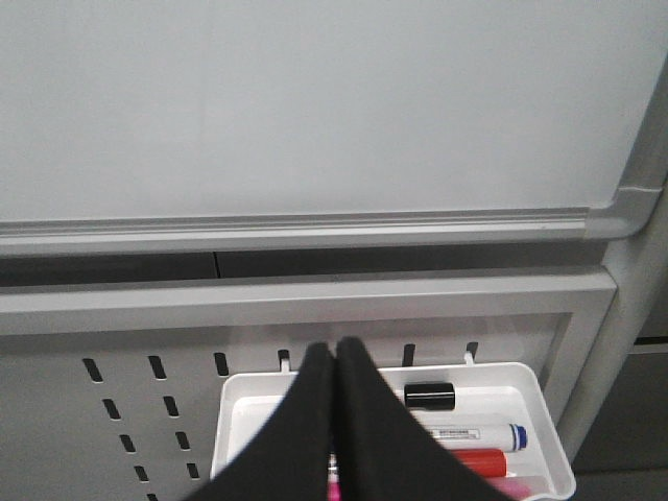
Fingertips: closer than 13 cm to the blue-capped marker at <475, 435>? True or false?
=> false
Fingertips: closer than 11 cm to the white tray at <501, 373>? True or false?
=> false
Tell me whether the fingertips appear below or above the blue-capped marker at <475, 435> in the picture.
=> above
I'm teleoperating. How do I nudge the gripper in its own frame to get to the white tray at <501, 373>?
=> 11.0 cm right, then 13.0 cm down, then 18.6 cm forward
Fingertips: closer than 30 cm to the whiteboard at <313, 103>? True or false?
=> true
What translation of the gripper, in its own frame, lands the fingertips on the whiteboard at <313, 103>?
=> 0.9 cm left, then 4.9 cm up, then 12.2 cm forward
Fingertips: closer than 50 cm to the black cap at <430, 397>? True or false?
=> true
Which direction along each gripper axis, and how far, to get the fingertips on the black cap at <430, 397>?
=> 6.2 cm right, then 14.0 cm down, then 17.4 cm forward
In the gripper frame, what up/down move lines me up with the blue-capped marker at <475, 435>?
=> 15.1 cm down
